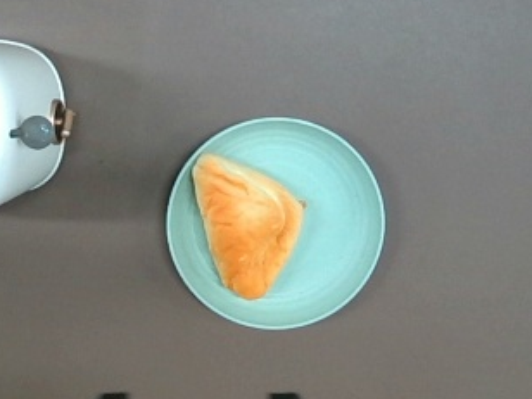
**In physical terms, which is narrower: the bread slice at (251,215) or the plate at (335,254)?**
the bread slice

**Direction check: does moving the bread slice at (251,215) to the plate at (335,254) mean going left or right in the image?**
right

